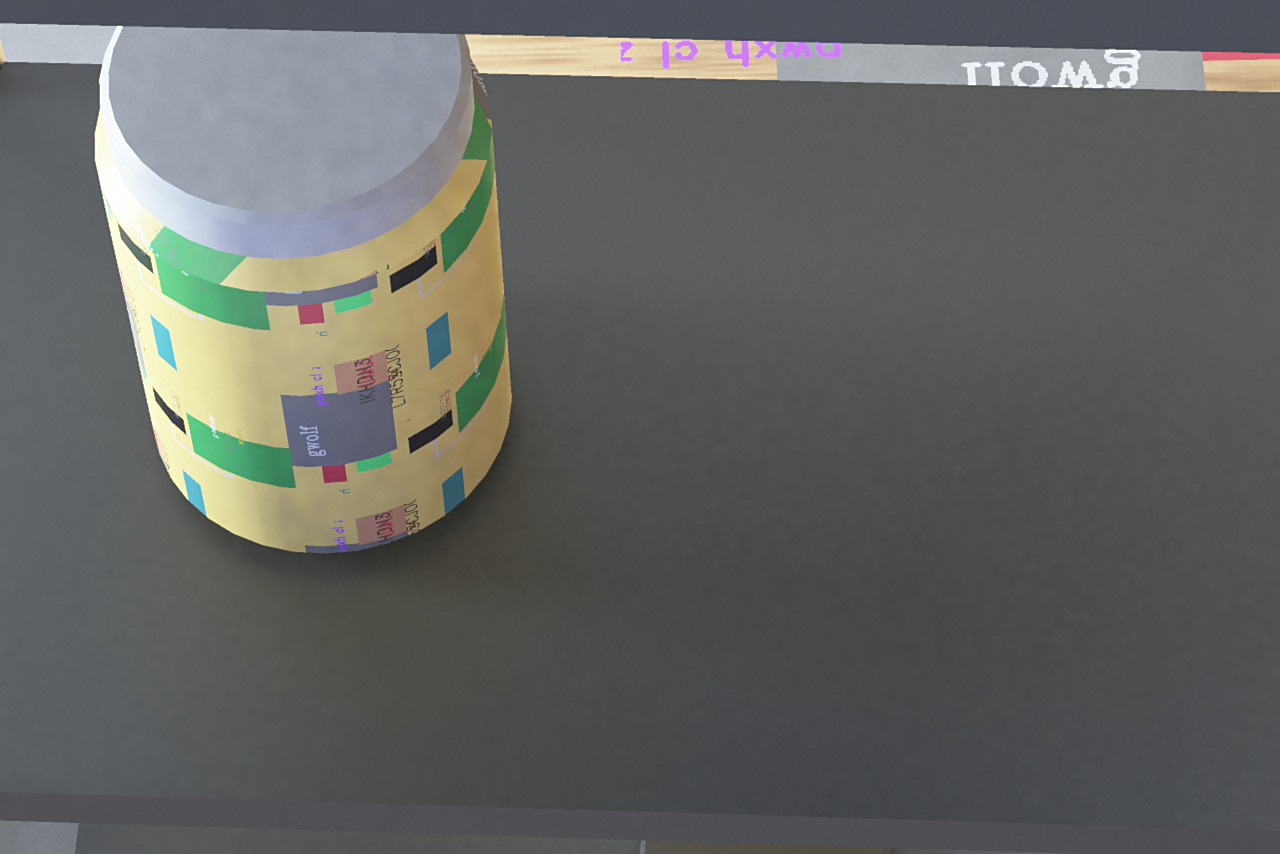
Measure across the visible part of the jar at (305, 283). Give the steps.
True size ≈ 8.0 cm
Edges: (125, 297), (501, 269)
Size in the image = √((501 − 125)² + (297 − 269)²) = 377 px
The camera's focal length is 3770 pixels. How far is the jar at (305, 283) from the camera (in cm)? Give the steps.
Depth = focal length × true size ÷ size in the image = 3770 × 8.0 ÷ 377 = 80.0 cm
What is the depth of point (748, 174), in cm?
91.0
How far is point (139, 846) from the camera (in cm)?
111.8
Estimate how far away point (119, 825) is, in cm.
112.2
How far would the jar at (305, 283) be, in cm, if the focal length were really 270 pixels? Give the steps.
Depth = focal length × true size ÷ size in the image = 270 × 8.0 ÷ 377 = 5.7 cm
